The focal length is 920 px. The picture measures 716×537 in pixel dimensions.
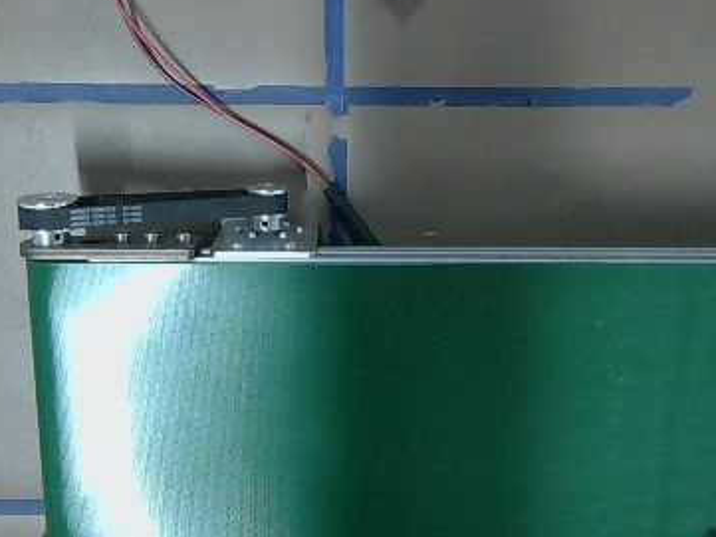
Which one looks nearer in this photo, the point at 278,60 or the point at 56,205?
the point at 56,205

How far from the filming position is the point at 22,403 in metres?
0.519

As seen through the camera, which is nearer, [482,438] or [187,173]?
[482,438]

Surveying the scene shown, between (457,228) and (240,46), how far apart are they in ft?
0.493

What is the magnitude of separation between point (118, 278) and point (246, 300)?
60 millimetres

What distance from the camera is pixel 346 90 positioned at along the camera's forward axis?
47.6cm

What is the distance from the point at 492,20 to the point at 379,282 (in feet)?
0.500

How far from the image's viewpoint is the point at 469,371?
440 mm

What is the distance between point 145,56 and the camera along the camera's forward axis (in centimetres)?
46.7

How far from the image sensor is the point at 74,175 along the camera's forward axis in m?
0.484

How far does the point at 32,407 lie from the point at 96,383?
0.105 meters

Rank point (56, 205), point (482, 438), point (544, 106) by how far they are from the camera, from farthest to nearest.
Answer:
point (544, 106), point (482, 438), point (56, 205)

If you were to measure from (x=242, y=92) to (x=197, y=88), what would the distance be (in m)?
0.024

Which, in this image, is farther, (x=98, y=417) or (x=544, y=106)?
(x=544, y=106)

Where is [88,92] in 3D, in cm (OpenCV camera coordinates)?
(-14.0, -9.2, 47.2)

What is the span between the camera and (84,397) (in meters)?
0.440

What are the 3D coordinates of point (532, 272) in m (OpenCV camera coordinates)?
(0.081, 0.002, 0.427)

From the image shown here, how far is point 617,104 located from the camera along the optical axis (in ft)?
1.584

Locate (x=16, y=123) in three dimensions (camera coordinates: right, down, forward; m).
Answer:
(-0.179, -0.076, 0.476)

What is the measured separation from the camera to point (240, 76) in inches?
18.59

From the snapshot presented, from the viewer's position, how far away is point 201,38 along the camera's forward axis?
0.466 meters

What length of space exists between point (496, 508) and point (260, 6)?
0.912ft

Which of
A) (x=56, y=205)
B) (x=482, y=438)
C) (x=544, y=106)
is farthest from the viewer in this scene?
(x=544, y=106)
